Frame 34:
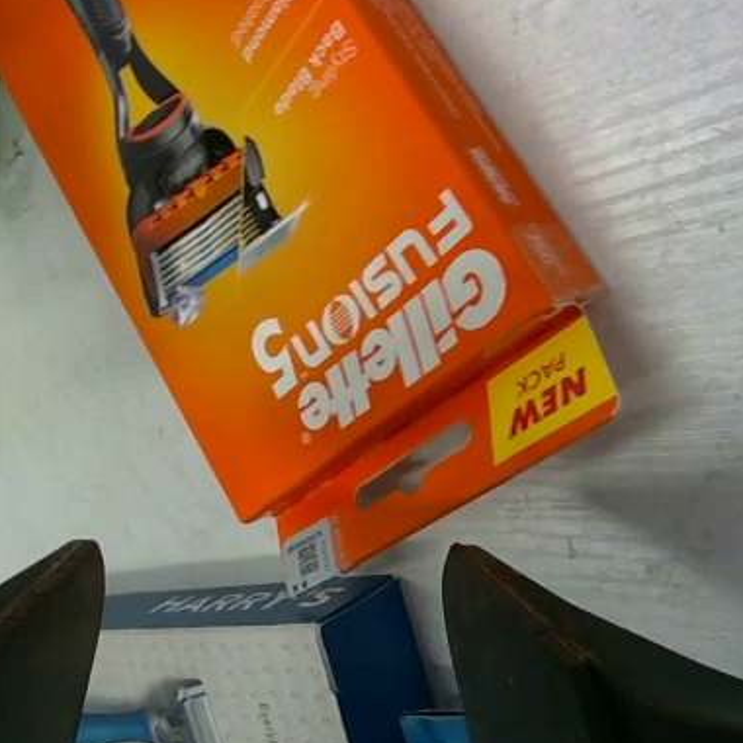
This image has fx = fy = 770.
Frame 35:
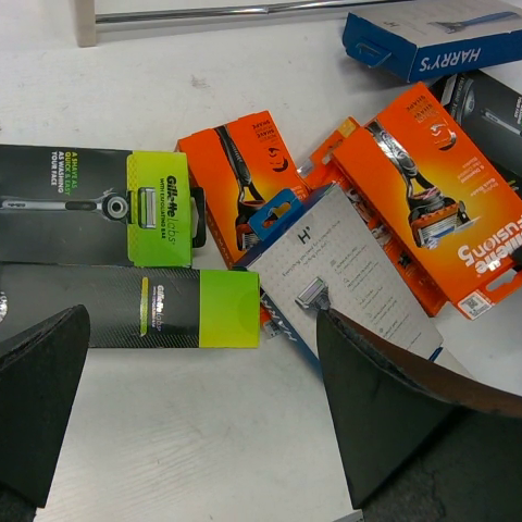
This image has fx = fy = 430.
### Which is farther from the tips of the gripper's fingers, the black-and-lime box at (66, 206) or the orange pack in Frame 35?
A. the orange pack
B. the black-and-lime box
A

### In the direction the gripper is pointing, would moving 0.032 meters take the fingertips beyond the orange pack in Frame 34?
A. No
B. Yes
A

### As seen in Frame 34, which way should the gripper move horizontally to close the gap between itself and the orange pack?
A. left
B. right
B

